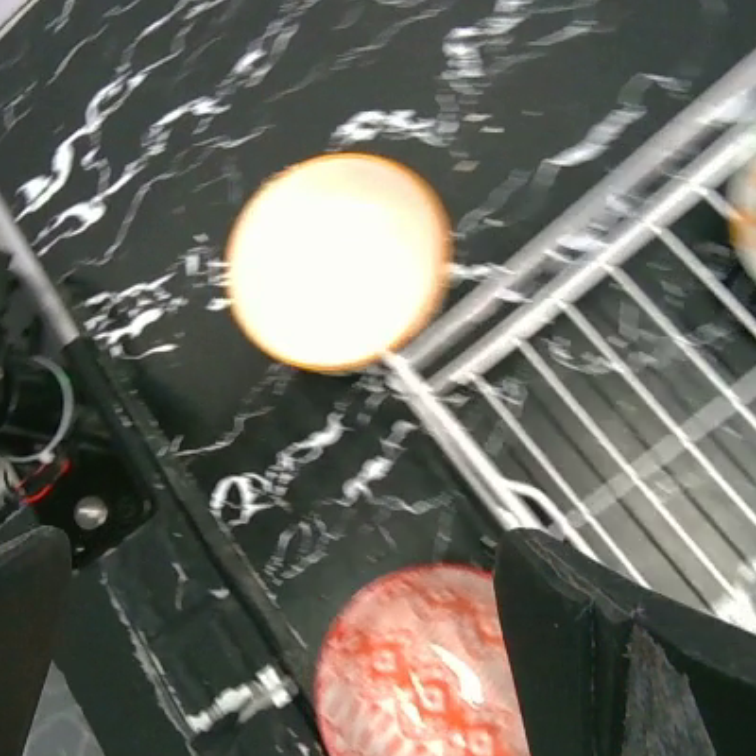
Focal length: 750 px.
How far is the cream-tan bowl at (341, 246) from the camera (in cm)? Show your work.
Actual size ≈ 11.3 cm
Edges: (227, 263), (448, 263)
Size in pixels = 448 - 227 = 221 px
Distance from the camera = focal length · actual size / size in pixels = 750 · 11.3 / 221 = 38.3 cm
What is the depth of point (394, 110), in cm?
42.4
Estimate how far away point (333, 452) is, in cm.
41.0
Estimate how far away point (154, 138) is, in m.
0.47
